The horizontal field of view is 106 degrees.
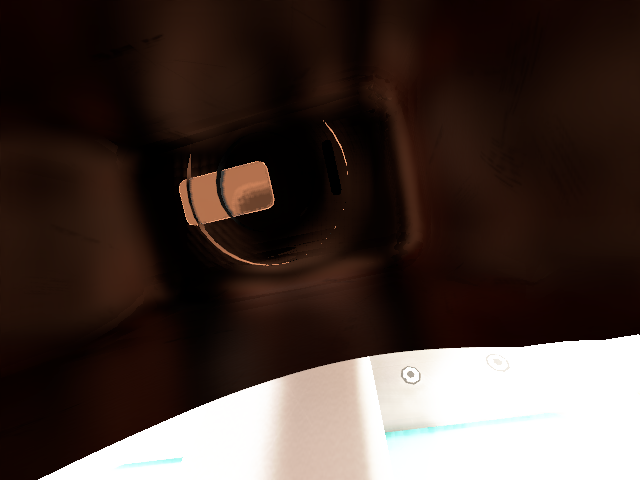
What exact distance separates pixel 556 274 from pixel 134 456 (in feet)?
0.301

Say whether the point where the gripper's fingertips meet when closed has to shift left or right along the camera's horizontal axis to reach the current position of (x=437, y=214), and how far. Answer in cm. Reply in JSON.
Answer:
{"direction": "right", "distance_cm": 1.8}

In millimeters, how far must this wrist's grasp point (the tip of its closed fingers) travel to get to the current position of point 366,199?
103

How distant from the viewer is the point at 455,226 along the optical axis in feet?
0.124

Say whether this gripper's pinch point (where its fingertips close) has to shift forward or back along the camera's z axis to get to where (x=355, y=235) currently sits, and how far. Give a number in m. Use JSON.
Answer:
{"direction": "back", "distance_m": 0.098}

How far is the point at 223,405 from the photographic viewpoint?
4.3 cm

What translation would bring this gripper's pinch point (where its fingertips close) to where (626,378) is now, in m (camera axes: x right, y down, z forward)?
(2.198, 0.979, 1.591)

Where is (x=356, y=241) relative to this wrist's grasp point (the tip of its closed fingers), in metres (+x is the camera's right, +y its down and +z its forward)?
(0.005, -0.016, -0.099)

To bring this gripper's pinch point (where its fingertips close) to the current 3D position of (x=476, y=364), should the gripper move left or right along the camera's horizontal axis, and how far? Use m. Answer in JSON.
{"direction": "right", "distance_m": 0.034}

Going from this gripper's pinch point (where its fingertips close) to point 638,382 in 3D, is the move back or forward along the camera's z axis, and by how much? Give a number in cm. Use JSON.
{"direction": "forward", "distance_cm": 161.3}

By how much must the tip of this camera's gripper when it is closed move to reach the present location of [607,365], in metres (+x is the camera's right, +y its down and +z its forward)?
(1.982, 0.851, 1.524)

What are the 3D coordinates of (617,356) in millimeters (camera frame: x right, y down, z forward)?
(2004, 785, 1640)

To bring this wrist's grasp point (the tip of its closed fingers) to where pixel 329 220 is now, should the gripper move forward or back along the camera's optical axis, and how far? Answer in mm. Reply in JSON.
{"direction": "back", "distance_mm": 98}

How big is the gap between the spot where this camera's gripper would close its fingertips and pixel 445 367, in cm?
10.2

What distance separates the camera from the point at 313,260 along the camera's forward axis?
0.060 metres

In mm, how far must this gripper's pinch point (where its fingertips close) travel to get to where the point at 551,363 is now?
2340

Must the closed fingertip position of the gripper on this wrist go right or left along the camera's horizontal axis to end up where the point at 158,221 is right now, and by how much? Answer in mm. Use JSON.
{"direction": "left", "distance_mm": 46}

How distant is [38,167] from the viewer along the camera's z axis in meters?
0.043
